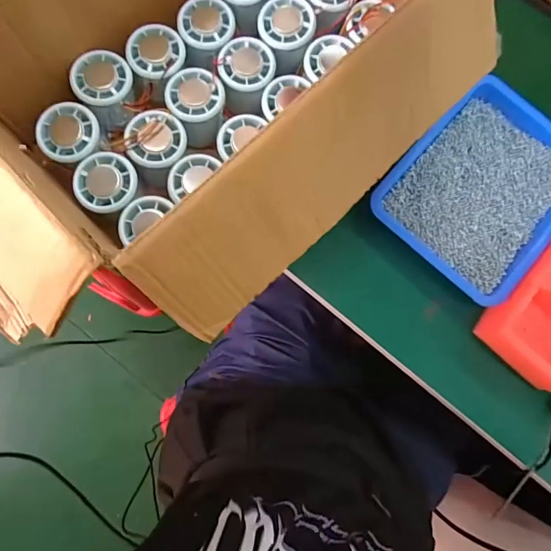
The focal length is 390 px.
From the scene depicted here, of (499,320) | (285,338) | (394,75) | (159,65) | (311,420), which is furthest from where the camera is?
(285,338)

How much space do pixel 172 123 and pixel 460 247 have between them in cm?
32.6

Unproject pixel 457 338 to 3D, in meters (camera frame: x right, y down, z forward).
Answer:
(0.193, 0.067, 0.441)

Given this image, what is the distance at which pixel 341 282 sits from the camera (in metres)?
0.46

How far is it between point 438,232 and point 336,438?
25.6 cm

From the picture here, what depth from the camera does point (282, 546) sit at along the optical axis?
306 mm

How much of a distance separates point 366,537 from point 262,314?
270 mm

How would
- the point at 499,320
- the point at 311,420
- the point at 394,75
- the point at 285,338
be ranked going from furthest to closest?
the point at 285,338 > the point at 311,420 > the point at 499,320 > the point at 394,75

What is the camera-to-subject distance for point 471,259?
44.2 cm

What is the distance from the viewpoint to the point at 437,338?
1.465 feet

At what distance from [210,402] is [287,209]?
0.875 feet

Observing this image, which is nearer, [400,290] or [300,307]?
[400,290]

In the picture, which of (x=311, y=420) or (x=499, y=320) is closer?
(x=499, y=320)

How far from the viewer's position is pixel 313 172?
0.966ft

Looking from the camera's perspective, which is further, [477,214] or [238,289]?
[477,214]

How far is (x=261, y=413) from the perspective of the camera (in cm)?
45.4

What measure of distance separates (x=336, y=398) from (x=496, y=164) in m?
0.34

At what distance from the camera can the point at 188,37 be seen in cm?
38.1

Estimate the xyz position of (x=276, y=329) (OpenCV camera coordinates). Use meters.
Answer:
(0.000, 0.071, 0.531)

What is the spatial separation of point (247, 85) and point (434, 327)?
0.32m

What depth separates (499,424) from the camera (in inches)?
17.29

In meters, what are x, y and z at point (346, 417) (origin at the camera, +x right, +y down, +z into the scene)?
(0.084, 0.170, 0.489)

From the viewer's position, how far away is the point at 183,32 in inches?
14.94
